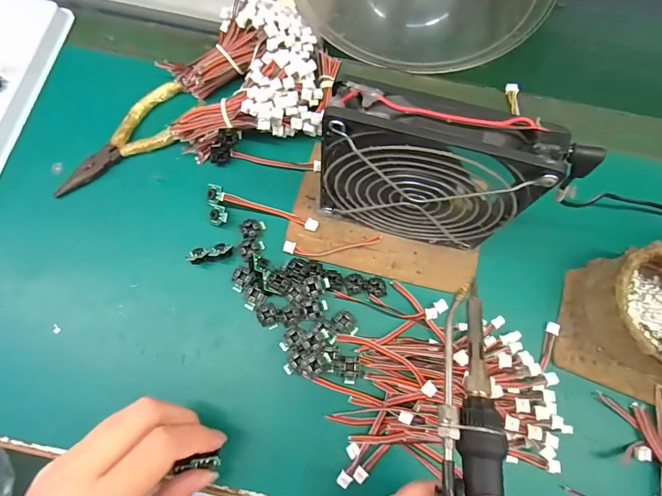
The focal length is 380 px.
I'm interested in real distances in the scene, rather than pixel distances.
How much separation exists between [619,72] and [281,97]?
0.335 m

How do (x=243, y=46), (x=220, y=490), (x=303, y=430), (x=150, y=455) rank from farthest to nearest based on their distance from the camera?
(x=243, y=46)
(x=303, y=430)
(x=220, y=490)
(x=150, y=455)

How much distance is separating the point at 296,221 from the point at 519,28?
20.9 cm

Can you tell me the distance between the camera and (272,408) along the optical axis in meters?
0.267

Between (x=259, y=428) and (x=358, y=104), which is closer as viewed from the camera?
(x=358, y=104)

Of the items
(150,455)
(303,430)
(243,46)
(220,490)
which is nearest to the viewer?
(150,455)

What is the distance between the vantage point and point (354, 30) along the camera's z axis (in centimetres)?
31.7

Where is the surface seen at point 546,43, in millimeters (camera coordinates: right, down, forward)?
(218, -206, 385)

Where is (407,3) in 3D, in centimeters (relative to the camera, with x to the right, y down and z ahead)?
(6.0, -19.1, 29.7)

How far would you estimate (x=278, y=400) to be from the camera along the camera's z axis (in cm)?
26.9

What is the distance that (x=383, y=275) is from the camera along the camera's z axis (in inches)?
11.11

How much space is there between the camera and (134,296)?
0.912ft

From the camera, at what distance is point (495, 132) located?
0.603 feet

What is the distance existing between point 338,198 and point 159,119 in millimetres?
180

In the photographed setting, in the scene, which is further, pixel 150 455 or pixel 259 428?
pixel 259 428

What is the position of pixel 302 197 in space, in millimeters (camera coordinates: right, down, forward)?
(-22, -40, 300)

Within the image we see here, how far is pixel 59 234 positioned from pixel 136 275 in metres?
0.066

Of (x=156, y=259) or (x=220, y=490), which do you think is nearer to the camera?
(x=220, y=490)

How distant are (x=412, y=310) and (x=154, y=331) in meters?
0.184

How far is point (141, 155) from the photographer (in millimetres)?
304

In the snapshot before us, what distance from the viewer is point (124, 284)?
0.280 m

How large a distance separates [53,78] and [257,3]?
0.627ft

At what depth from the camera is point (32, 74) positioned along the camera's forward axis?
32.0 centimetres
